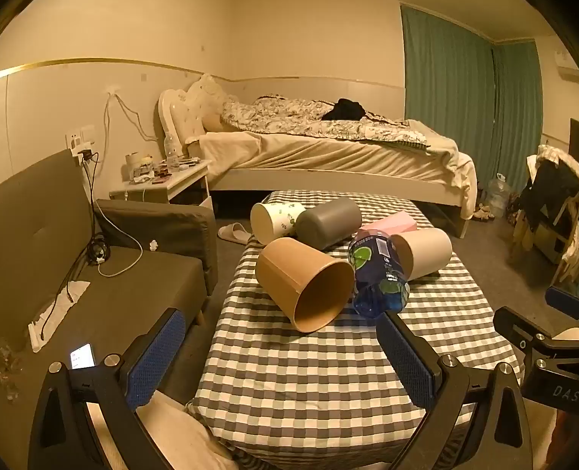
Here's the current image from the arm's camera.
- Which one is farther, camera-wise: the tan cup located at (304, 285) or the white leaf-print cup located at (273, 222)?
- the white leaf-print cup
- Which one is farther, camera-wise: the dark sofa located at (99, 289) or the cluttered nightstand located at (170, 180)?
- the cluttered nightstand
- Which one is farther, camera-wise: the pink cup located at (393, 224) or the blue printed cup located at (380, 273)?
- the pink cup
